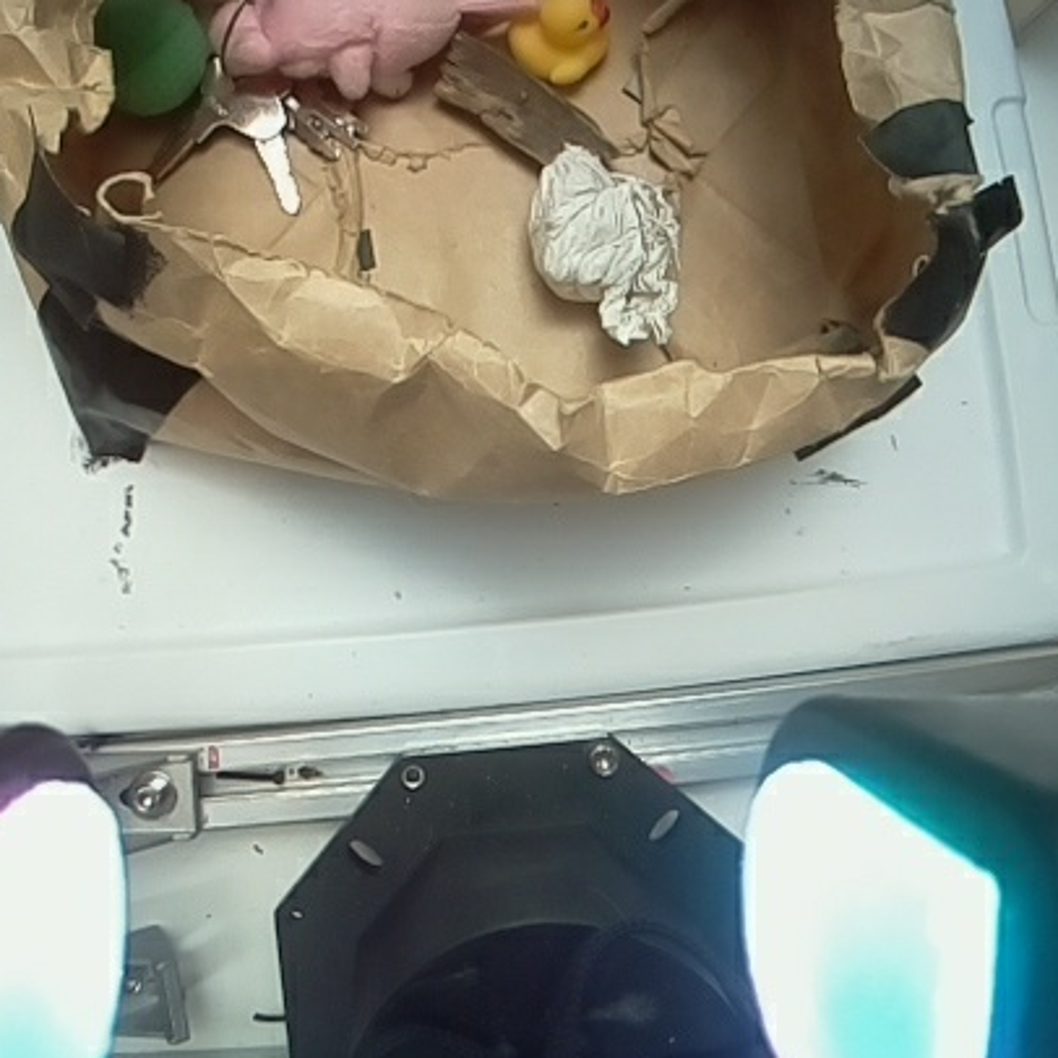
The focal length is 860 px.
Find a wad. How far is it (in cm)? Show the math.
Position in the image: (605, 238)
Edge pixels: (604, 168), (604, 332)
Apparent span = 332 - 168 = 164 px
Real span ~ 5.2 cm
Depth = focal length * real span / apparent span = 860 * 5.2 / 164 = 27.3 cm
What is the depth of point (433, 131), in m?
0.295
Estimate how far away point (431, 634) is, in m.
0.276
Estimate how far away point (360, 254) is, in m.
0.290
